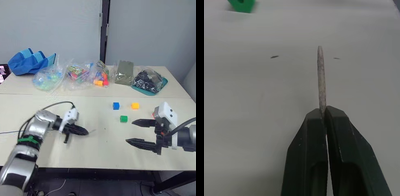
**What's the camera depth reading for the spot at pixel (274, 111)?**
Approx. 12.5 centimetres

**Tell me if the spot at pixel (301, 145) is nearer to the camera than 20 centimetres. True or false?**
True

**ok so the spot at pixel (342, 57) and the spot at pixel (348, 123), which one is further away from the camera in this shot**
The spot at pixel (342, 57)

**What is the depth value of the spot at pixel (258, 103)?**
Approx. 12.9 centimetres

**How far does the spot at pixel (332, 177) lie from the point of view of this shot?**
Approx. 6.9 centimetres

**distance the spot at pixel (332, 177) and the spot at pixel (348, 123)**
Approx. 2.4 centimetres

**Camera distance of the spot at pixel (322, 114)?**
Approx. 9.0 centimetres

